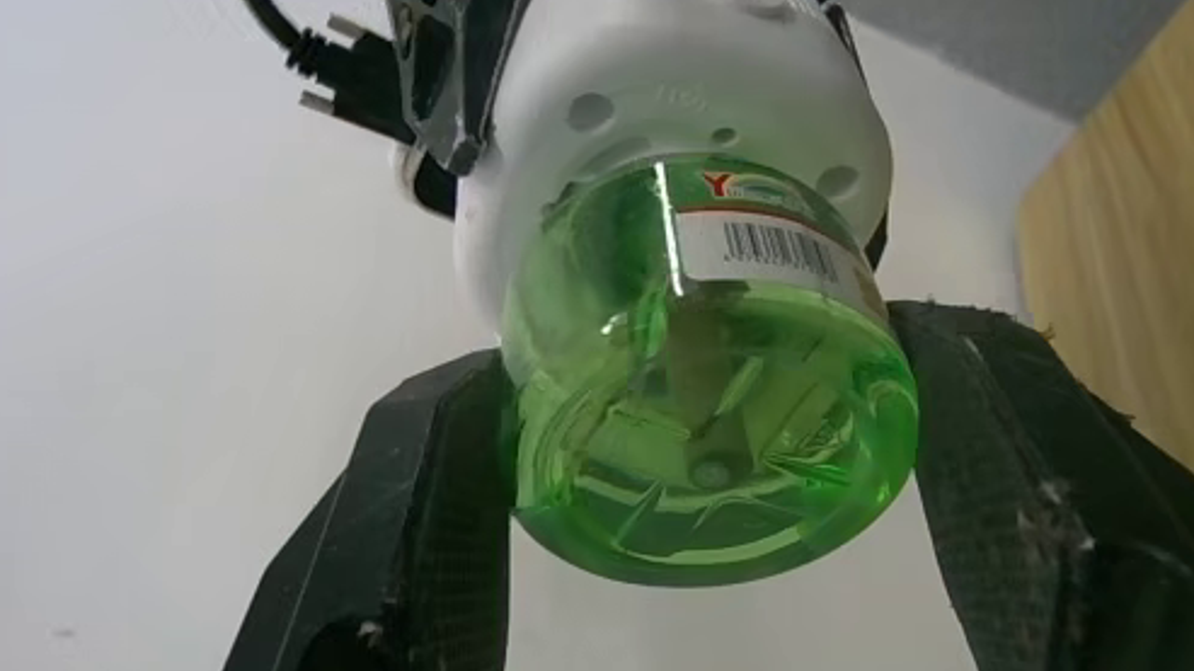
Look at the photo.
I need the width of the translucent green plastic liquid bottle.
I'd estimate 3.8 centimeters.
